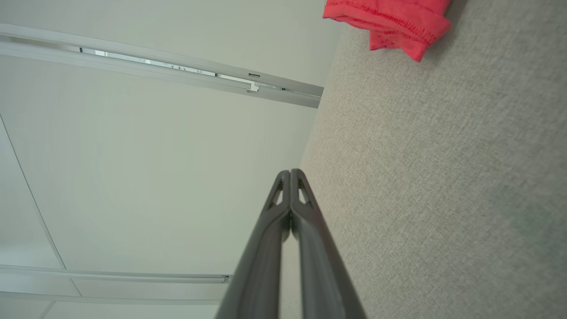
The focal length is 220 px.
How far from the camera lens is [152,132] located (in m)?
0.714

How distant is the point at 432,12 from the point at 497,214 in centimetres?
13.1

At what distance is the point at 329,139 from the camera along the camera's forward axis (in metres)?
0.323

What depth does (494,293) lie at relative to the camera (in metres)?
0.111

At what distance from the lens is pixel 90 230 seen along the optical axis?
86.9 centimetres

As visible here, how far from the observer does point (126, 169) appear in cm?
76.7

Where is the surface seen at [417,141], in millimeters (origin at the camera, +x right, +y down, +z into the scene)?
(104, -13, 168)

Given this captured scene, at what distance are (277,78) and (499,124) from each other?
2.102 ft

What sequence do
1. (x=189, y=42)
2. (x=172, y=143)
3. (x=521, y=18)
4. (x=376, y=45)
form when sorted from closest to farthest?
(x=521, y=18)
(x=376, y=45)
(x=189, y=42)
(x=172, y=143)

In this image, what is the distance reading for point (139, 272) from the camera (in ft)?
3.387

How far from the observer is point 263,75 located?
685 millimetres

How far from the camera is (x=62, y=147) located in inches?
27.10

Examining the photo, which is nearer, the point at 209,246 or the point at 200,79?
the point at 200,79

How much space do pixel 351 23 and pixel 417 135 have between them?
12.6cm

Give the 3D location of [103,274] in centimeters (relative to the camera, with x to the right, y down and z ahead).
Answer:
(-87.6, 55.8, 103.5)

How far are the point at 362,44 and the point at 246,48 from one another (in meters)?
0.463

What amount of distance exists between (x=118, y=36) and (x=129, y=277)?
3.468 feet

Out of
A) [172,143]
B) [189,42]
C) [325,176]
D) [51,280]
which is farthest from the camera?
[51,280]

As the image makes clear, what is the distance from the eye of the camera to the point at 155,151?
0.749 meters

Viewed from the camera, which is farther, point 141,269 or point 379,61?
point 141,269

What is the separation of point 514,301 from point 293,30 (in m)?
0.697

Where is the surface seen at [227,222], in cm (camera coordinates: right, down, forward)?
(-24.3, 27.7, 96.0)

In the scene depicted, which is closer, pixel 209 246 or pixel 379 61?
pixel 379 61
